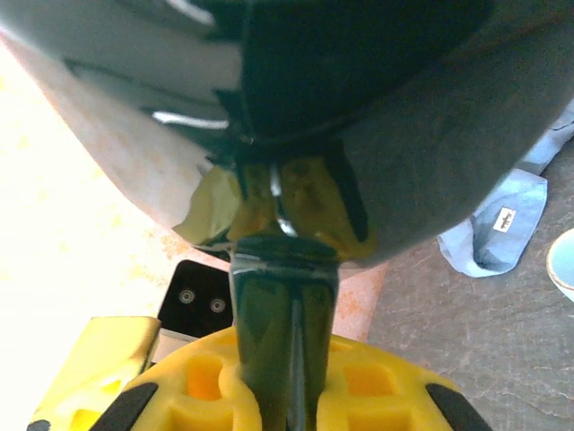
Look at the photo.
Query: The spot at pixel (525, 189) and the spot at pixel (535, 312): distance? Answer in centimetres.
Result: Somewhere around 15.2 cm.
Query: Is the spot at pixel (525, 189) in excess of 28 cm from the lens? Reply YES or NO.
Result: YES
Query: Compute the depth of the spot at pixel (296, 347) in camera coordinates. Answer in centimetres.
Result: Roughly 6.4 cm.
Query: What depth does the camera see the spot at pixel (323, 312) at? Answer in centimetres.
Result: 6.5 cm, roughly.
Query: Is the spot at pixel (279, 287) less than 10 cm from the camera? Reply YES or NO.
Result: YES
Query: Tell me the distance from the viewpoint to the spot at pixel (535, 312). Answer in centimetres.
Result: About 40.2 cm.
